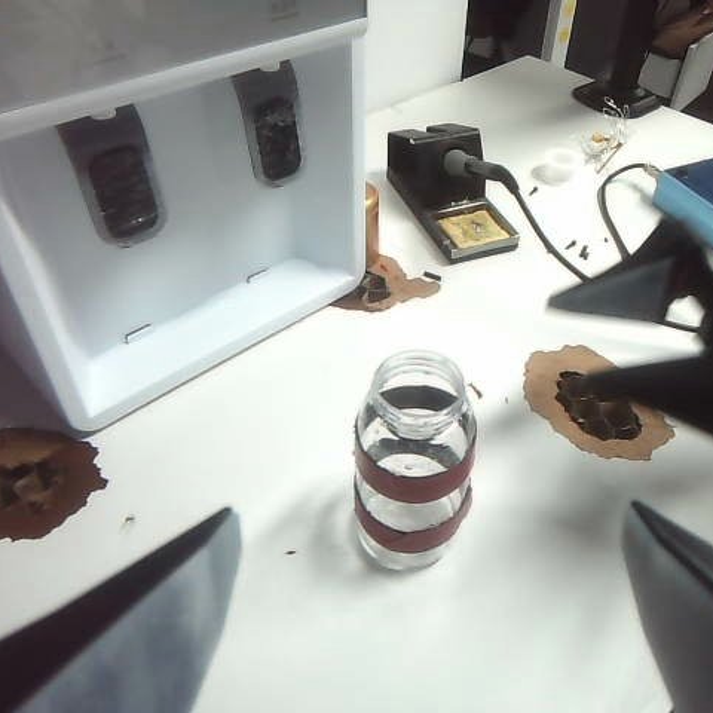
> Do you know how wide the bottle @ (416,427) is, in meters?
0.059 meters.
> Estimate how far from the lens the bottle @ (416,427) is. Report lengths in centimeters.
32.6 centimeters.
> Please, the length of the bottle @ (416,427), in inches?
4.9 inches.
